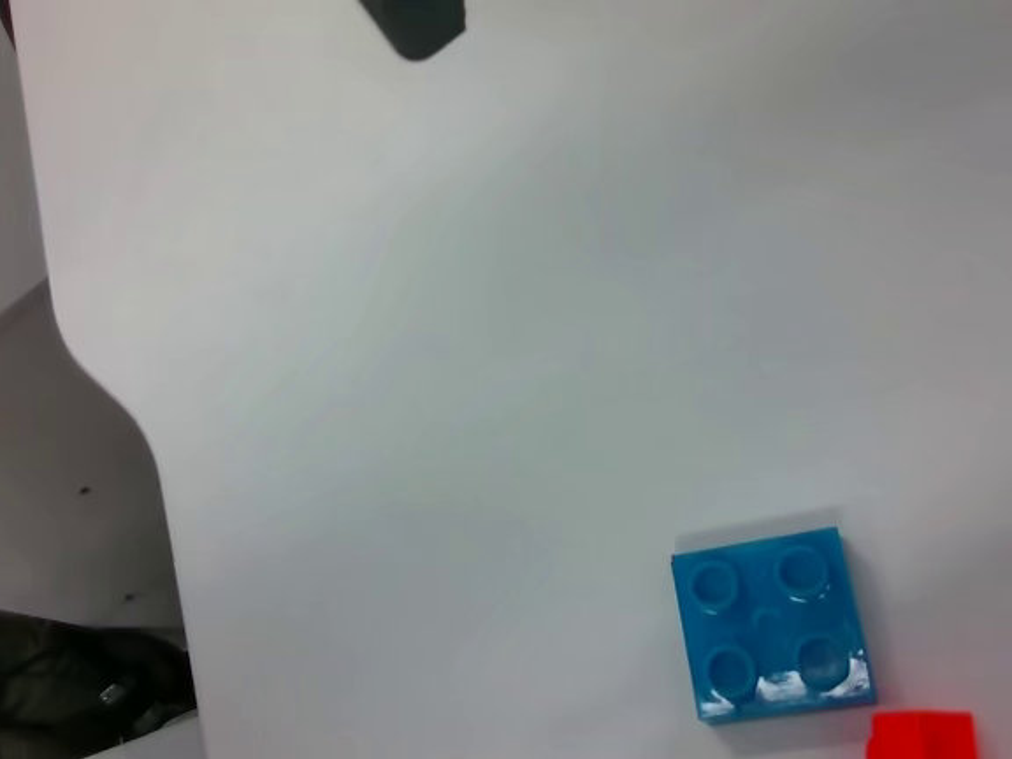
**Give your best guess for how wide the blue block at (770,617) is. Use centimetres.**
Approximately 3.1 cm

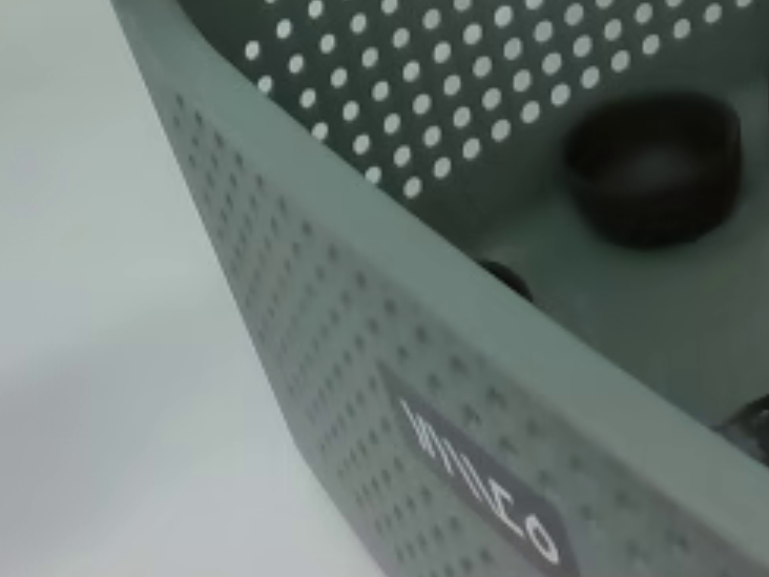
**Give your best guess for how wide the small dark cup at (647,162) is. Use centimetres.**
Approximately 4.6 cm

